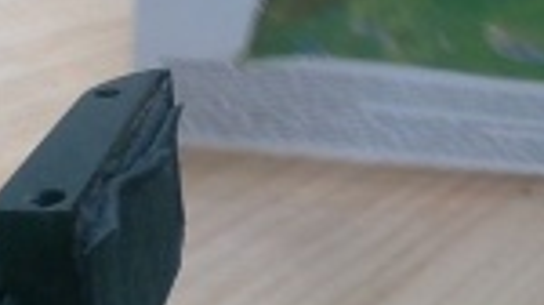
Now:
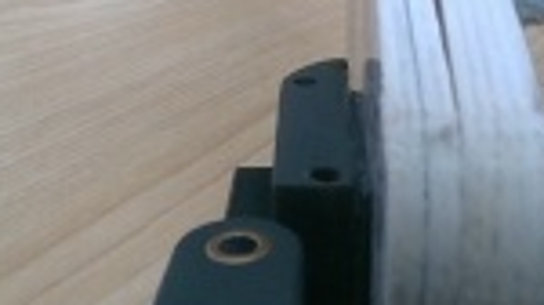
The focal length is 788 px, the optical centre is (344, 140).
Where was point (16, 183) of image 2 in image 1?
[22, 98]
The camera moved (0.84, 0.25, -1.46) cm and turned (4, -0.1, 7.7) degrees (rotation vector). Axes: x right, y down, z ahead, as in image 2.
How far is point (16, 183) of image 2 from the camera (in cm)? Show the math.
In image 1: (22, 98)
Lens distortion: small
Without the rotation = (22, 98) rotated by (-4, 0.1, -7.7) degrees = (24, 196)
Parallax in y = 196 − 183 = 13 px
Pixels from centre = 196 − 140 = 56 px
Depth = (focal length × move down − pixels from centre × move ahead) ÷ parallax = (788 × 0.25 − 56 × (-1.46)) ÷ 13 = (197 − (-81.76)) ÷ 13 = 278.76 ÷ 13 = 21.4 cm
